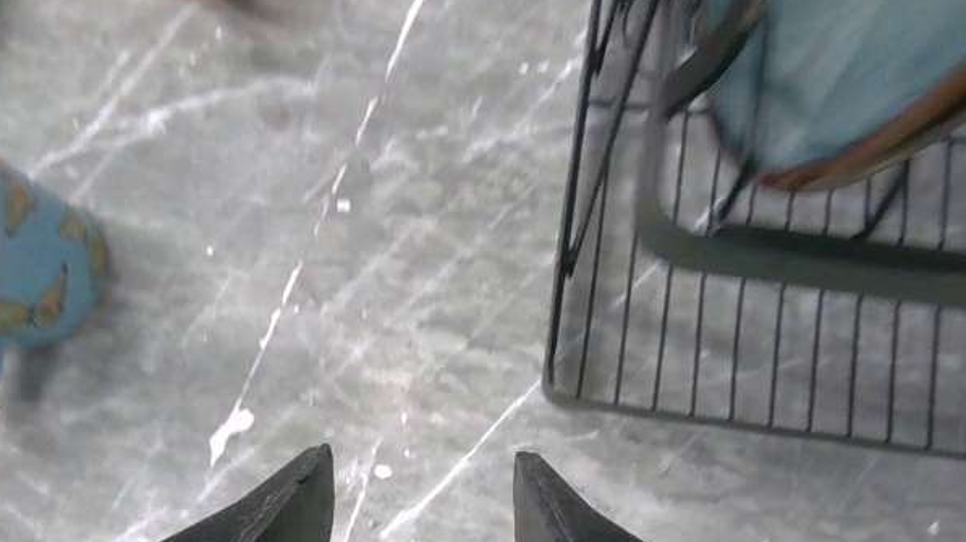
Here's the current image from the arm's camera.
Is the mug seen at (8,282) left or right of the gripper, and by how much? Tell me briefly.
Answer: Around 7.6 inches left.
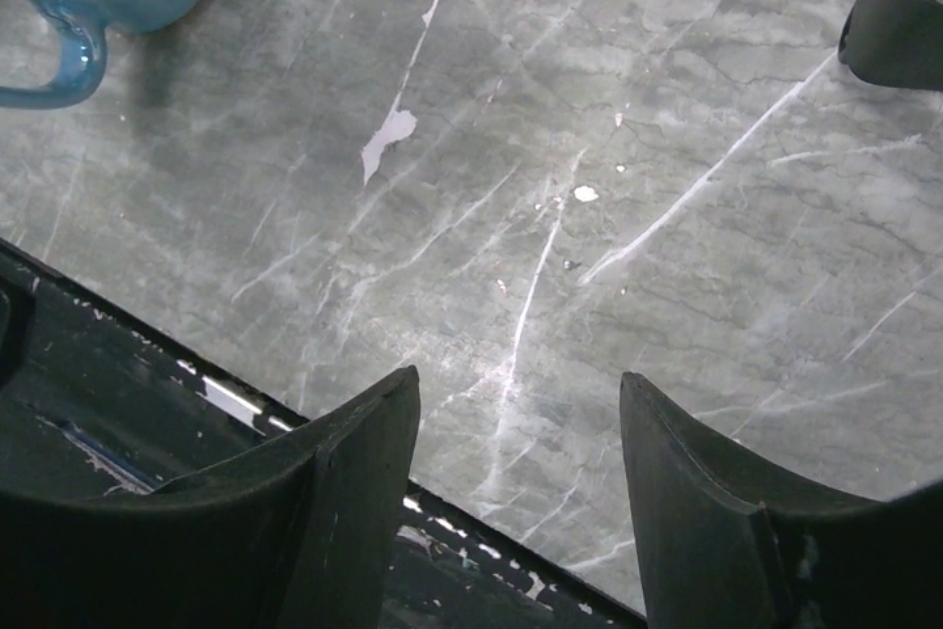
Is the blue mug left or right of the gripper, and by how much? Tell me briefly.
Answer: Around 6.8 inches left.
